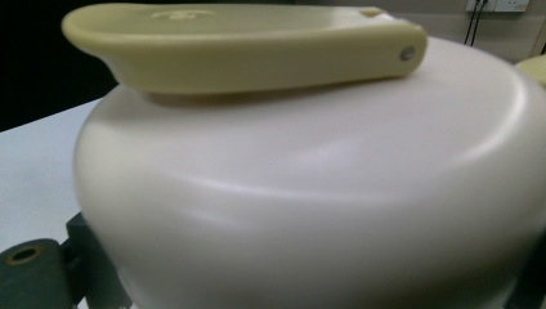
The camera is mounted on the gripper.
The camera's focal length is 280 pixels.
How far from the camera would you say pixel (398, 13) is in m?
1.124 meters, roughly.
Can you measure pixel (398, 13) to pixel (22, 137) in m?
They're about 1.261 meters apart.
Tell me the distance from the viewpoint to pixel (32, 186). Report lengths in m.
About 0.222 meters from the camera.
